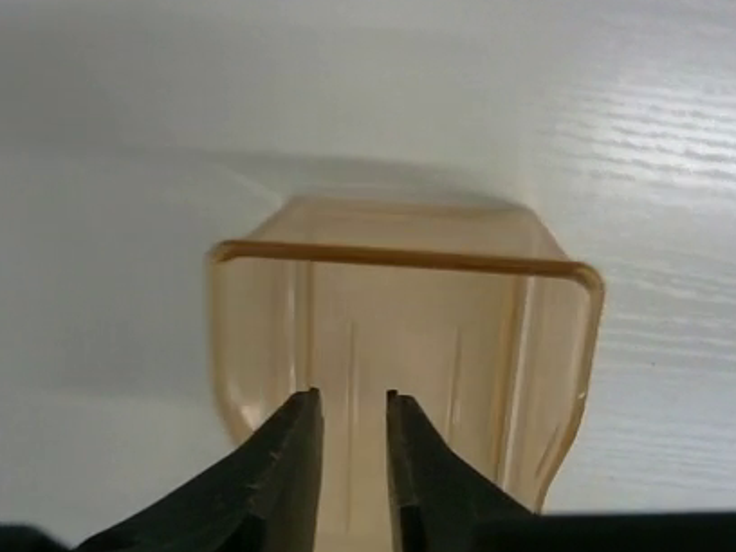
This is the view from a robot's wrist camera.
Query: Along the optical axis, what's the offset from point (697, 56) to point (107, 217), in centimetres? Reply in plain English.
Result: The extra depth of point (107, 217) over point (697, 56) is 2.7 centimeters.
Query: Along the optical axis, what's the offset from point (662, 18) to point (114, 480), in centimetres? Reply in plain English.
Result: The extra depth of point (114, 480) over point (662, 18) is 5.8 centimeters.
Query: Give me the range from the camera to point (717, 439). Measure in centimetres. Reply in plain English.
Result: The depth at point (717, 439) is 21.2 centimeters.
